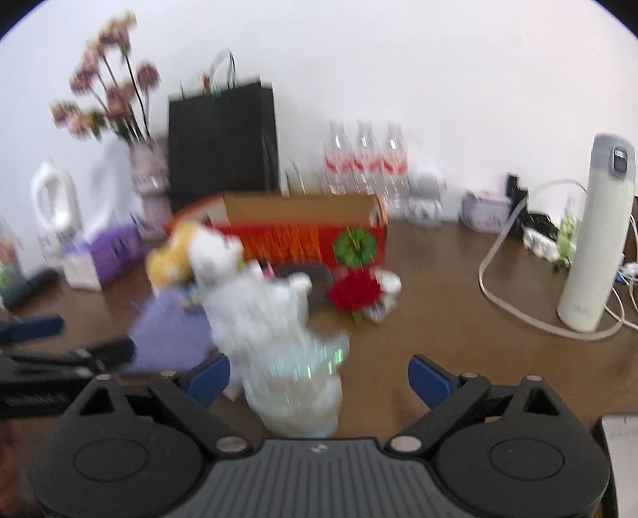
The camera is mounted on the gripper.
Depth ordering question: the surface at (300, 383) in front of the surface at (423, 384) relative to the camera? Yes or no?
no
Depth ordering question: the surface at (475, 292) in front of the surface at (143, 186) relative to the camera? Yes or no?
yes
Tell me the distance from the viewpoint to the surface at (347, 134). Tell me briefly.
The scene depth at the surface at (347, 134) is 60.4 cm.
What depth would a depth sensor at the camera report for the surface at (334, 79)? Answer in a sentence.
The surface at (334, 79) has a depth from the camera of 55.9 cm.
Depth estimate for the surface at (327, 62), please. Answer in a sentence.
Seen from the camera, the surface at (327, 62) lies at a depth of 54.0 cm.
